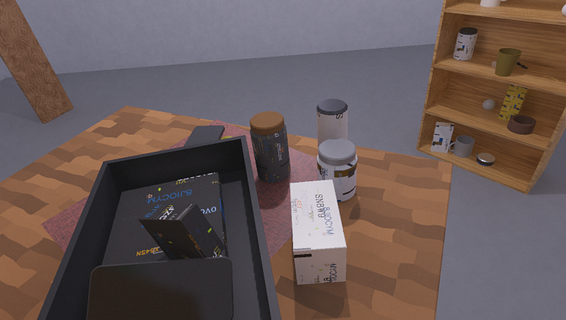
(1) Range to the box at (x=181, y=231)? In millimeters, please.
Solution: 382 mm.
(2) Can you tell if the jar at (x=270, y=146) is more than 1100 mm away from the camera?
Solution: Nope.
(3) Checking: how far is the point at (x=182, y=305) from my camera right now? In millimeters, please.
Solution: 371 mm.
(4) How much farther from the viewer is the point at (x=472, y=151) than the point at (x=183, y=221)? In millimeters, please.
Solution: 1487 mm.
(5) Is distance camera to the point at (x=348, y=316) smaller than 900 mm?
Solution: Yep.
